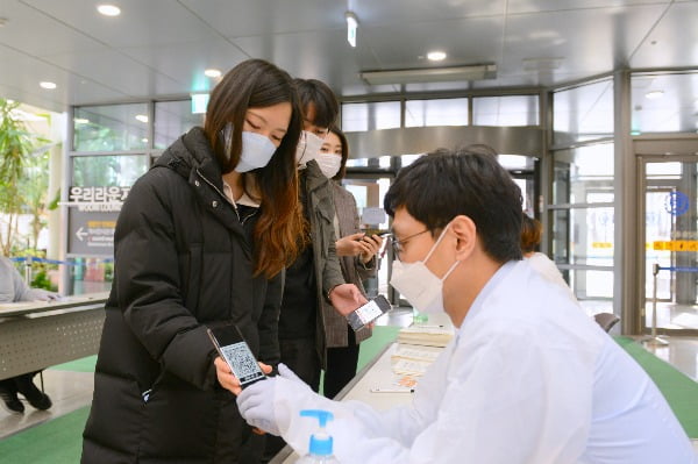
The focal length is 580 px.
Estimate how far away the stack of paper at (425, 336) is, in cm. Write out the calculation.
Opposite edges: (398, 333), (452, 338)
True size parallel to the image plane ≈ 24.0 cm
Size in the image = √((452 - 398)² + (338 - 333)²) = 54 px
Depth = focal length · true size / size in the image = 580 · 24.0 / 54 = 257.8 cm
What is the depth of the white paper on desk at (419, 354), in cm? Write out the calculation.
Opposite edges: (391, 352), (439, 354)
True size parallel to the image plane ≈ 20.6 cm
Size in the image = √((439 - 391)² + (354 - 352)²) = 48 px
Depth = focal length · true size / size in the image = 580 · 20.6 / 48 = 248.9 cm
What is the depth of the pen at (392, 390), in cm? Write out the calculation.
Opposite edges: (371, 390), (414, 390)
True size parallel to the image plane ≈ 14.4 cm
Size in the image = 414 - 371 = 43 px
Depth = focal length · true size / size in the image = 580 · 14.4 / 43 = 194.2 cm
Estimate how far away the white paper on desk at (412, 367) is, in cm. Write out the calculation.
Opposite edges: (392, 366), (427, 369)
True size parallel to the image plane ≈ 13.6 cm
Size in the image = √((427 - 392)² + (369 - 366)²) = 35 px
Depth = focal length · true size / size in the image = 580 · 13.6 / 35 = 225.4 cm
